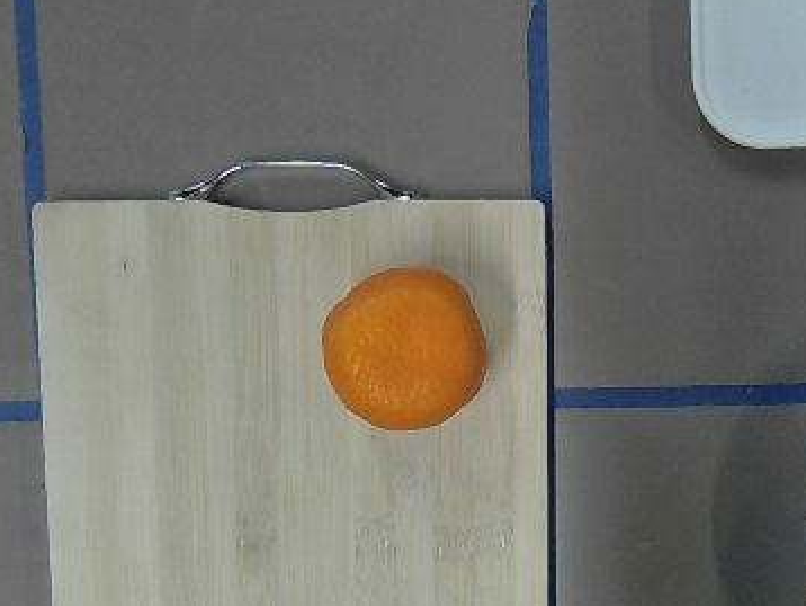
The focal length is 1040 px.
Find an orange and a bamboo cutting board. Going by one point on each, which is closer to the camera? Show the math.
Orange: pixel (404, 343), depth ≈ 43.1 cm
Bamboo cutting board: pixel (289, 580), depth ≈ 50.8 cm
Comparison: 43.1 < 50.8
Closer: orange
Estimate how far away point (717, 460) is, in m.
0.516
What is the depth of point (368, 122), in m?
0.497
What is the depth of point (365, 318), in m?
0.432
